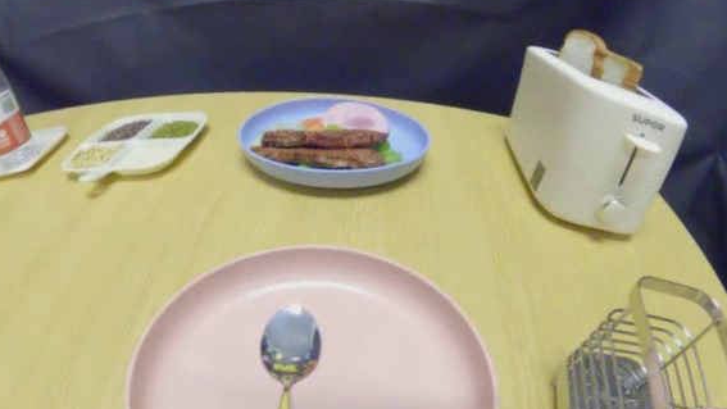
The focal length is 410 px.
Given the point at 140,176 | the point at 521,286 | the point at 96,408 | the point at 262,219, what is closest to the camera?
the point at 96,408

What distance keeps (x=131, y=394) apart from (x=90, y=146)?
40.0 centimetres

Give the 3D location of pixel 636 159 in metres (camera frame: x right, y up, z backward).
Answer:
(0.250, 0.069, -0.318)

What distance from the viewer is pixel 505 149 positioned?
1.750 ft

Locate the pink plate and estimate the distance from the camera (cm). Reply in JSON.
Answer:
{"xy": [425, 381], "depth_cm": 21.3}

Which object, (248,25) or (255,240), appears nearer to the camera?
(255,240)

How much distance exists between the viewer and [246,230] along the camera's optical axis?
33.3 centimetres

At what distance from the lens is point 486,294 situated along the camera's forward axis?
296mm

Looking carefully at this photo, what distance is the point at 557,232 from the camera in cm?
38.2

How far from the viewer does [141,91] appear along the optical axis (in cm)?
69.8

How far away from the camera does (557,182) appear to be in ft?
1.24

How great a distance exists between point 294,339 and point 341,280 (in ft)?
0.20

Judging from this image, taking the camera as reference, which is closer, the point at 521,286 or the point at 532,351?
the point at 532,351

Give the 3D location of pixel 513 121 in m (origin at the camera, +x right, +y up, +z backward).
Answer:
(0.193, 0.135, -0.505)

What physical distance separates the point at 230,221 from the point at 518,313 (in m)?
0.25

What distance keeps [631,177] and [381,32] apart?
48.8cm

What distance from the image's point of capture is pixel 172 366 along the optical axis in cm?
19.7

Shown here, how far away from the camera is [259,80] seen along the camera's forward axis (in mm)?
704

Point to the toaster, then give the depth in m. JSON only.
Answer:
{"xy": [589, 144], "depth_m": 0.334}
